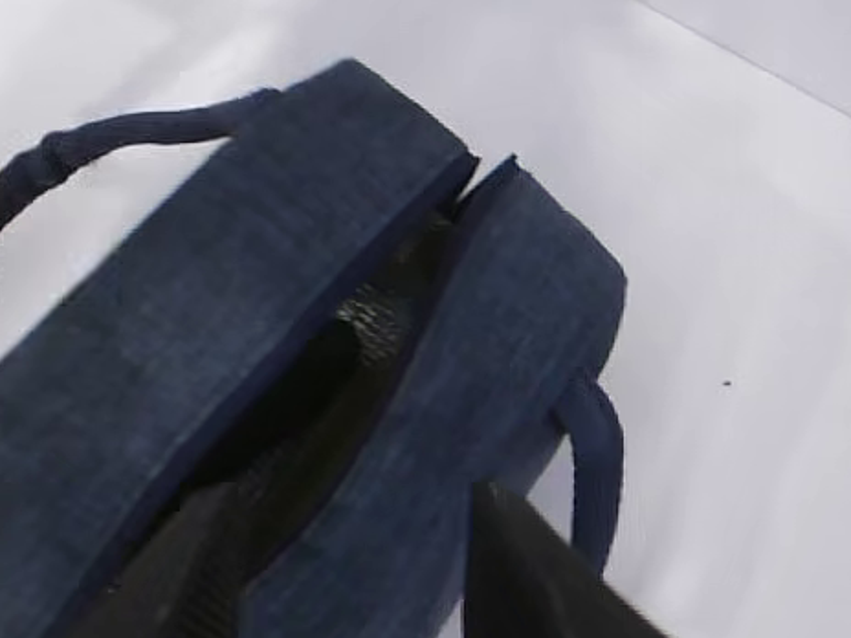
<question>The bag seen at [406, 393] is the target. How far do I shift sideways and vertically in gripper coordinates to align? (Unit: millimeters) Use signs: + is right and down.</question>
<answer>(17, 37)</answer>
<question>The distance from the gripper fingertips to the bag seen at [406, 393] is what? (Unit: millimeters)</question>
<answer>128</answer>
